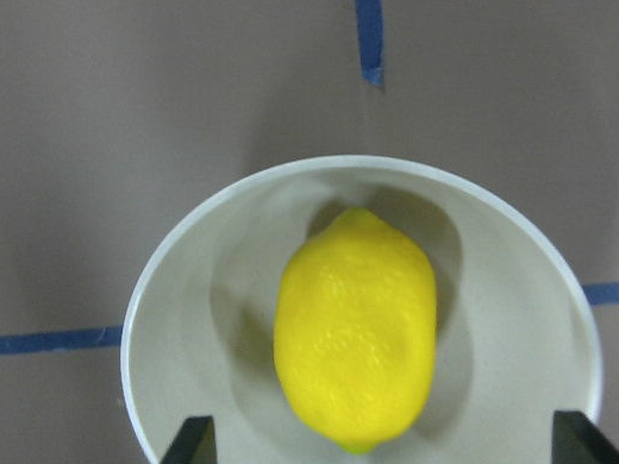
I need to know which is nearer the camera, point x=139, y=119 or point x=427, y=319.
=> point x=427, y=319
How far from the camera would you say point x=486, y=23 is? I need it in mm.
=> 203
What depth would a depth sensor at the camera report for point x=58, y=330? I need it in mm.
=> 267
Length of the straight line joining point x=58, y=330 and point x=427, y=319? I need it in mm.
=> 178
Tell me if point x=298, y=314 is beyond 140 millimetres from the camera. Answer yes or no.
=> Yes
Is the gap between the camera and point x=462, y=294 smaller than 540 millimetres? Answer yes or no.
=> Yes
